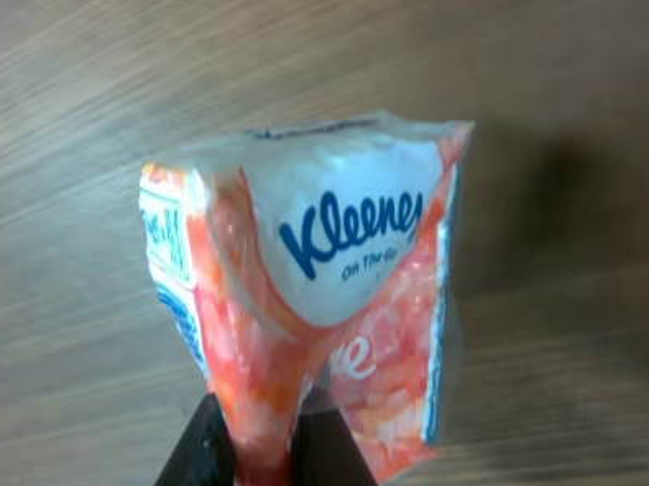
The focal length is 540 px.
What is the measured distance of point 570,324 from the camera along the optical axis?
13.3cm

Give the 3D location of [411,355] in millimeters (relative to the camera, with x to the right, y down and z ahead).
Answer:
(16, 21, 100)

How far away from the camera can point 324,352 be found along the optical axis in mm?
84

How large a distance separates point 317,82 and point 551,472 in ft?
0.38

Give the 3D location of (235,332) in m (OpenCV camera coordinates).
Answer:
(-0.012, 0.012, 0.072)

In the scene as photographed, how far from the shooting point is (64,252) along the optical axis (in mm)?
172

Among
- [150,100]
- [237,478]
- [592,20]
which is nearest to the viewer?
[237,478]

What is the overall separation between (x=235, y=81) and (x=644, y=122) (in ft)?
0.34

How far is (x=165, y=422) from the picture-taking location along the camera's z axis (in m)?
0.17

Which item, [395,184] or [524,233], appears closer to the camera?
[395,184]

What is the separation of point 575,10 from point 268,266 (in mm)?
103

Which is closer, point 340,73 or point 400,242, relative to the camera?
point 400,242

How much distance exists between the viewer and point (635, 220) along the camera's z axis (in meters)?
0.13

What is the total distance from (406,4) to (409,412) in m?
0.10

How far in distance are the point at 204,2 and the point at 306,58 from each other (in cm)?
3.8

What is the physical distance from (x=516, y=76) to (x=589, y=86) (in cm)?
1.6

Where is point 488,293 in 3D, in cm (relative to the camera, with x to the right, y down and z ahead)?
(4.0, 1.2, 13.7)

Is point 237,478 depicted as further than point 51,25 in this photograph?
No

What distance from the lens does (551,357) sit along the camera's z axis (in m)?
0.13

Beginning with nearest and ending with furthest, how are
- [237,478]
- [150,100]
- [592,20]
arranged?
[237,478] → [592,20] → [150,100]

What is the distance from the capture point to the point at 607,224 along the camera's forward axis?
129 millimetres

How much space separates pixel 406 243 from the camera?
0.292 ft

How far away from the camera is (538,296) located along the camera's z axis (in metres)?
0.13
